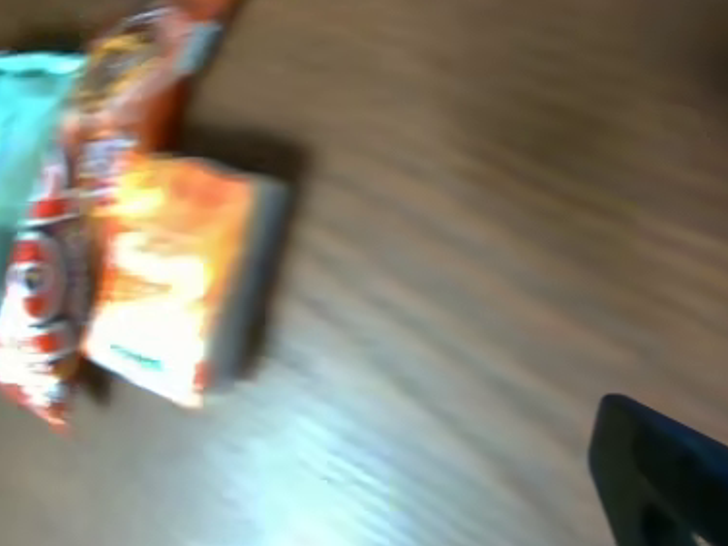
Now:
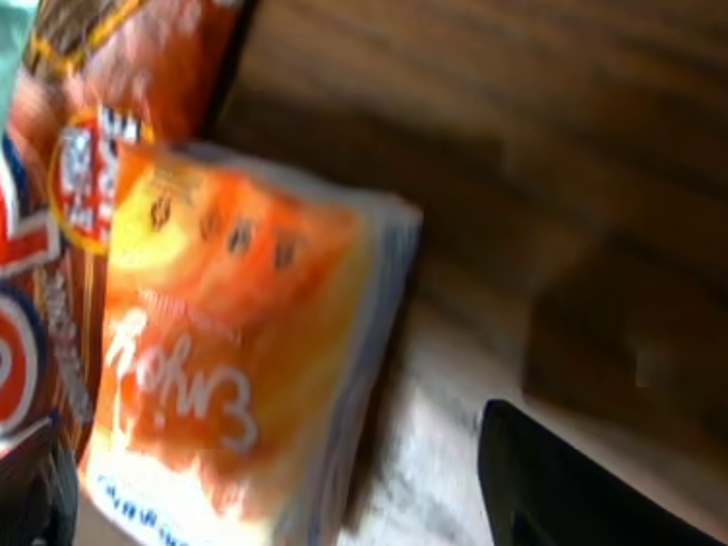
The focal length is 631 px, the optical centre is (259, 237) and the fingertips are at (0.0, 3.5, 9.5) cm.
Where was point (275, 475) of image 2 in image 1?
[207, 316]
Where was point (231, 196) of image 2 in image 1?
[187, 173]
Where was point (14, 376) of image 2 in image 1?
[49, 288]
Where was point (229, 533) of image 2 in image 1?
[186, 343]
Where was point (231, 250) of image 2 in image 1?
[188, 200]
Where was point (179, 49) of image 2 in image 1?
[159, 100]
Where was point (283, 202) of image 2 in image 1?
[214, 176]
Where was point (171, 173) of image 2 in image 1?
[156, 163]
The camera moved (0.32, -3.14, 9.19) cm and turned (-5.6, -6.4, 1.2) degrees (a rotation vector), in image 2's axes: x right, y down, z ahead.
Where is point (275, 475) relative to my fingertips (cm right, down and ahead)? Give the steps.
Same point in image 1: (207, 316)
Lens distortion: small
Corrected for the turn = (207, 316) rotated by (5.6, 6.4, -1.2) degrees = (279, 254)
Disparity in y = 254 - 475 = -221 px
Pixels from centre = 254 - 237 = 17 px
Depth = (focal length * move down - pixels from centre * move ahead) / disparity = (631 * (-3.14) - 17 * 9.19) / (-221) = (-1981.34 - 156.23) / (-221) = -2137.57 / (-221) = 9.7 cm
Right of the camera = (x - centre x) * depth / focal length = (275 - 259) * 9.7 / 631 = 0.2 cm
Down from the camera = (y - centre y) * depth / focal length = (475 - 237) * 9.7 / 631 = 3.7 cm
Offset = (right, down, depth) - fingertips = (0.2, 3.7, 9.7) - (0.0, 3.5, 9.5) = (0.2, 0.2, 0.2) cm
Is that point where the fingertips would close? yes
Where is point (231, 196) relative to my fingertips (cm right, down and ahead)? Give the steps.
Same point in image 1: (187, 173)
Lens distortion: small
Corrected for the turn = (187, 173) rotated by (5.6, 6.4, -1.2) degrees = (255, 111)
Disparity in y = 111 - 196 = -85 px
Pixels from centre = 111 - 237 = -126 px
Depth = (focal length * move down - pixels from centre * move ahead) / disparity = (631 * (-3.14) - (-126) * 9.19) / (-85) = (-1981.34 - (-1157.94)) / (-85) = -823.4 / (-85) = 9.7 cm
Right of the camera = (x - centre x) * depth / focal length = (231 - 259) * 9.7 / 631 = -0.4 cm
Down from the camera = (y - centre y) * depth / focal length = (196 - 237) * 9.7 / 631 = -0.6 cm
Offset = (right, down, depth) - fingertips = (-0.4, -0.6, 9.7) - (0.0, 3.5, 9.5) = (-0.4, -4.1, 0.2) cm
Is that point where the fingertips would close? no
